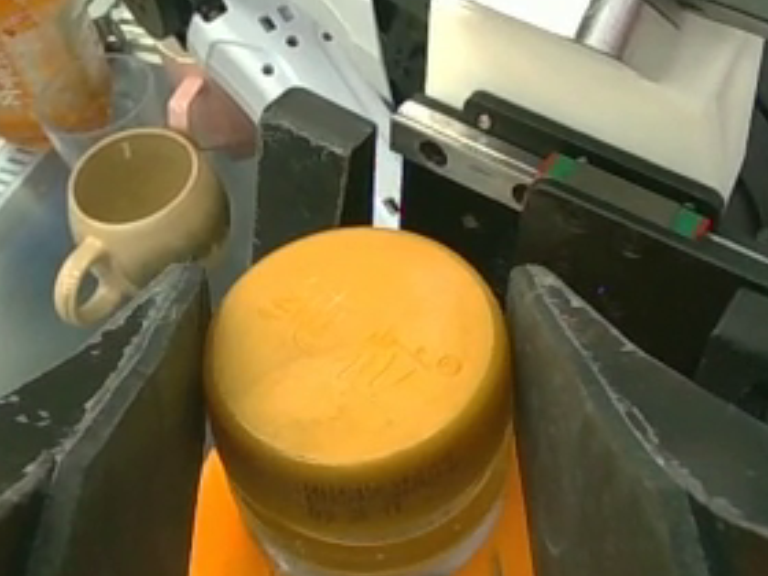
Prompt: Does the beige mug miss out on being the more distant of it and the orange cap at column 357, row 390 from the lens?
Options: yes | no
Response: no

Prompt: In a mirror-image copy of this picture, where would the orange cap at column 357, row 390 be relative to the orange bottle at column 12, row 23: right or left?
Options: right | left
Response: left

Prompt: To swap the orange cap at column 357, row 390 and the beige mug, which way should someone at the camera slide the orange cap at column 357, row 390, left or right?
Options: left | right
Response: left

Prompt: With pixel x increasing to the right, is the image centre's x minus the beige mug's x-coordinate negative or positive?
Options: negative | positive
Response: positive

